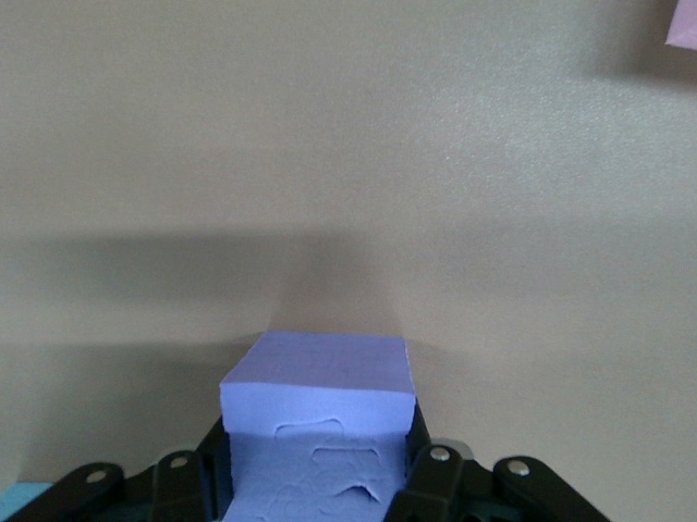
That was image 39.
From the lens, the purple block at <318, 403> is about 5.0in away.
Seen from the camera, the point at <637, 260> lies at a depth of 6.6in.
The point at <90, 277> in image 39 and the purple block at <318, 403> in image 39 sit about 4.9in from each other.
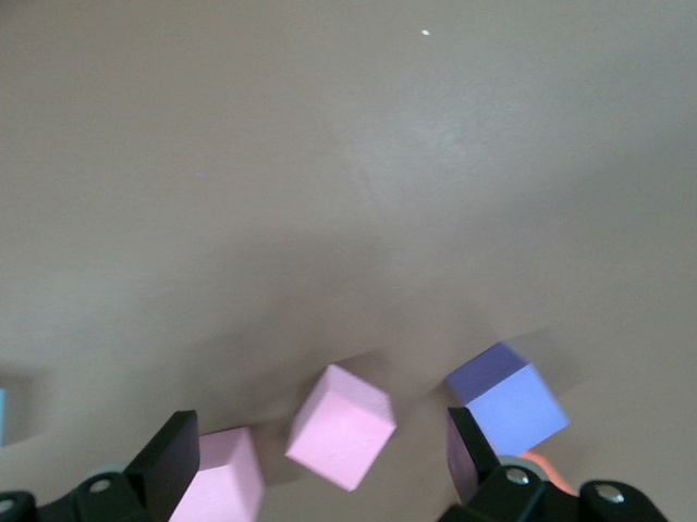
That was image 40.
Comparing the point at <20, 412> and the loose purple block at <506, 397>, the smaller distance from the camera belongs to the loose purple block at <506, 397>.
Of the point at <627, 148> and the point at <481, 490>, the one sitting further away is the point at <627, 148>.
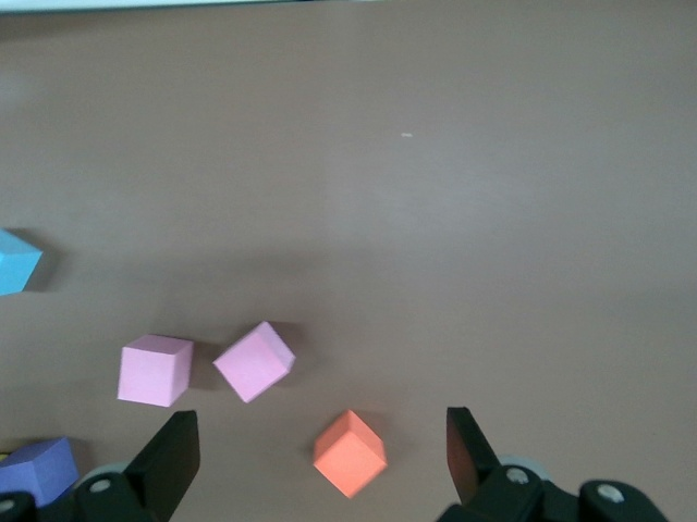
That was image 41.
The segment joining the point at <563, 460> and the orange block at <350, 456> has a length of 11.3in.
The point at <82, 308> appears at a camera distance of 21.1in.
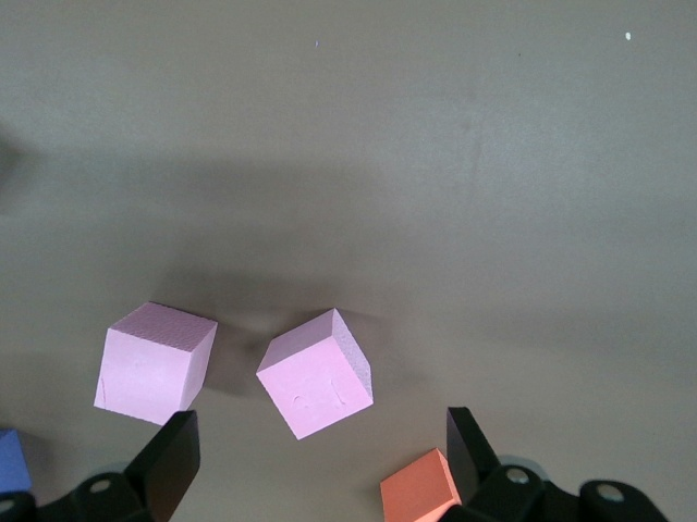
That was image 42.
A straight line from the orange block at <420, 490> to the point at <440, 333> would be 5.1in long.
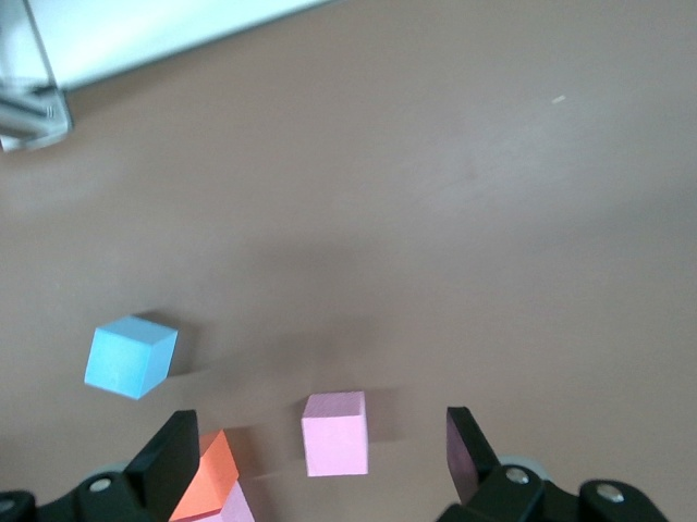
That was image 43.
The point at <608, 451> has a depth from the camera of 18.3in.
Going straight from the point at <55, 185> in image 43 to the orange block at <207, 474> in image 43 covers 14.2in.
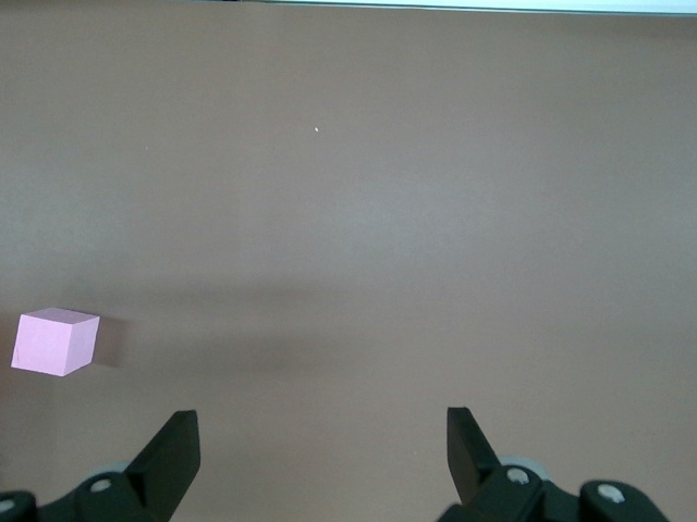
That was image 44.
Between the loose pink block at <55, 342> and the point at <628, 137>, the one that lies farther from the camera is the point at <628, 137>.
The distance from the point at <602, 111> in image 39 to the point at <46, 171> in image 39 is 8.9in.
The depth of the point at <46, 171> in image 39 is 7.0in.
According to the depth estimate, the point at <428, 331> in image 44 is 22.2in from the camera.
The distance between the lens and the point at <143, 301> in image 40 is 14.5in.
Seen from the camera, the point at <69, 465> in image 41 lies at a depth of 21.4in.
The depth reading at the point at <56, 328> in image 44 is 19.1in.
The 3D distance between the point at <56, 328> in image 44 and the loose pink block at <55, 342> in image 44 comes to 0.7in.
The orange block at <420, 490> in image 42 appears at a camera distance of 13.4in.
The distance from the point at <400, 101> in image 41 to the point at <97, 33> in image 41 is 14.9in.
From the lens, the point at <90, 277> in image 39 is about 7.2in away.
